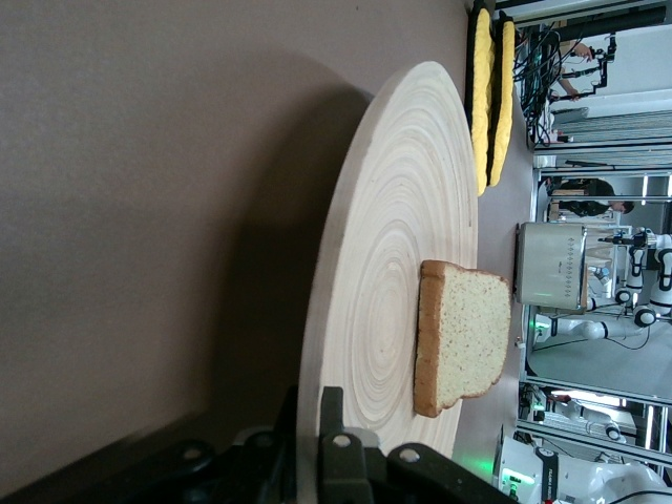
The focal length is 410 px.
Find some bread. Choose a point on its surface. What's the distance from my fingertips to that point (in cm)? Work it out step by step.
Where the fingertips would meet: pixel (313, 410), depth ≈ 16.4 cm
Bread: pixel (465, 303), depth ≈ 32.5 cm
Ahead = object depth - fingertip depth = 32.5 - 16.4 = 16.1 cm
Right of the fingertips ≈ 11.1 cm
Down from the fingertips ≈ -2.4 cm
Distance = √(ahead² + right² + down²) = √(16.1² + 11.1² + (-2.4)²) = 19.7 cm
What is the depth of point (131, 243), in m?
0.117
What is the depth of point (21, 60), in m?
0.091
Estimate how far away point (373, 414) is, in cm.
23.8
